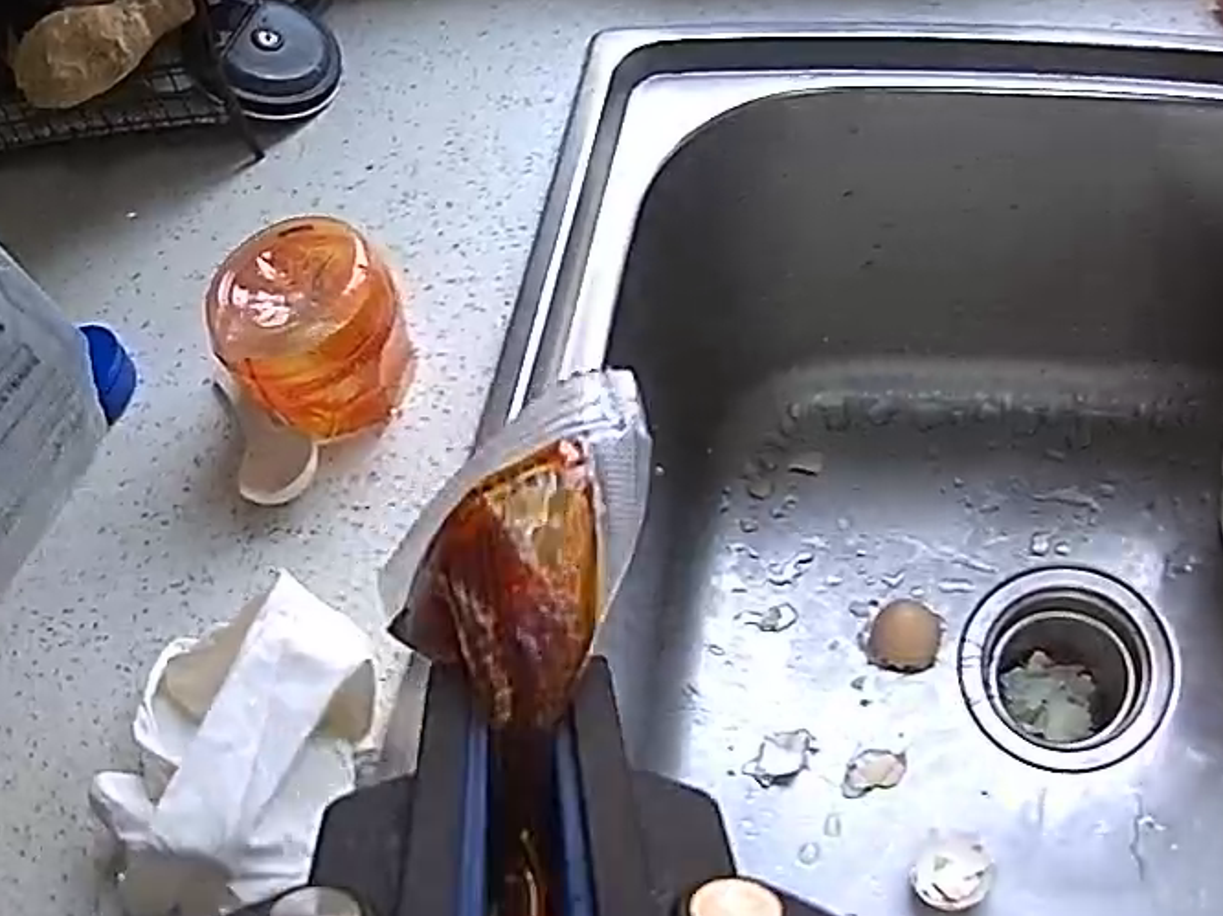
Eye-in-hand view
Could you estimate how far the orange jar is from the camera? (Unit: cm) 34.8 cm
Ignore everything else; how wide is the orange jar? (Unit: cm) 6.0 cm
